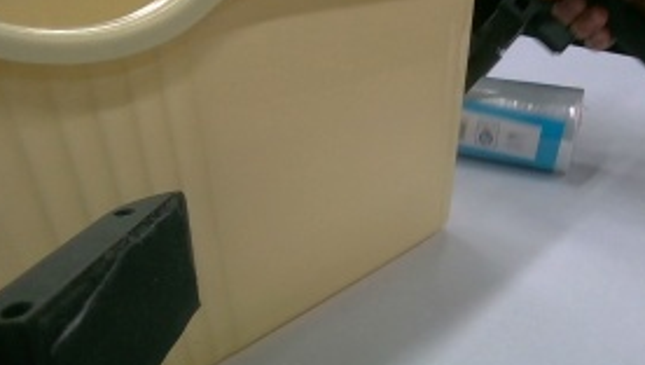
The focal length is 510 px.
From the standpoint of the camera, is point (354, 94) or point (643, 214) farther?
point (643, 214)

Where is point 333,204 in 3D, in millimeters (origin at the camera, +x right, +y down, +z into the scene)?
(5, 9, 220)

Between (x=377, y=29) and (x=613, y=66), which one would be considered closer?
(x=377, y=29)

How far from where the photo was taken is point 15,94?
0.426ft

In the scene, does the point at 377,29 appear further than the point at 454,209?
No

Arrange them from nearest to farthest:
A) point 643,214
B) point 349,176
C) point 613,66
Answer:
point 349,176 < point 643,214 < point 613,66

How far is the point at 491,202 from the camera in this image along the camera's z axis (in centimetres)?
31.4

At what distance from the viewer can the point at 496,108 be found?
32.9 centimetres

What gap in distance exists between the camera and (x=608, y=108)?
1.441 feet

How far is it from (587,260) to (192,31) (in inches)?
8.89

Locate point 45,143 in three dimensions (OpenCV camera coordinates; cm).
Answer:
(-7.0, -1.0, 13.8)

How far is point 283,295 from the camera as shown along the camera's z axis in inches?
8.77

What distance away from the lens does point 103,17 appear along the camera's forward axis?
0.272 metres

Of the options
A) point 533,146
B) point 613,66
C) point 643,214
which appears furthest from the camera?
point 613,66

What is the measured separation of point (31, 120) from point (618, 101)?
0.481 metres

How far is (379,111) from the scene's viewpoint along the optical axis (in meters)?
0.216

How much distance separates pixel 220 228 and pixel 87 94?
0.214 feet

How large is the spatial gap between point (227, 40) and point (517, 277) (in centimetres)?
18.2

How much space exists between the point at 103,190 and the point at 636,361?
0.695ft

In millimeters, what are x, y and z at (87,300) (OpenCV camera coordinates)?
(-28, 14, 66)

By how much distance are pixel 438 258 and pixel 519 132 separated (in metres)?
0.119

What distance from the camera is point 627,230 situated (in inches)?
10.98

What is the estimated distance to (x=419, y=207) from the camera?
26.3 centimetres
